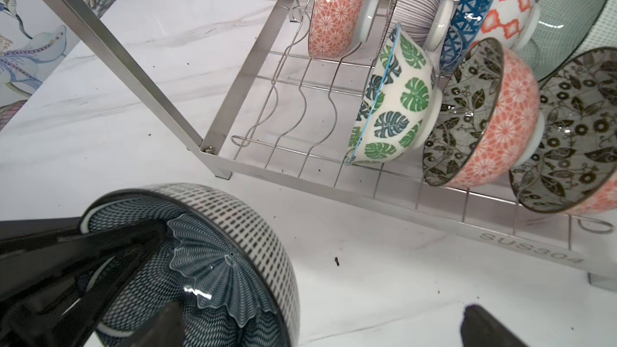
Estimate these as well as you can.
I'm trying to figure out the layout here. Is the bowl near (609, 106) on the left or the right of the dish rack near (276, 136) in the photo?
right

From the camera's point of view, does the bowl near (609, 106) need to move closer or farther to get to the dish rack near (276, 136)?
farther

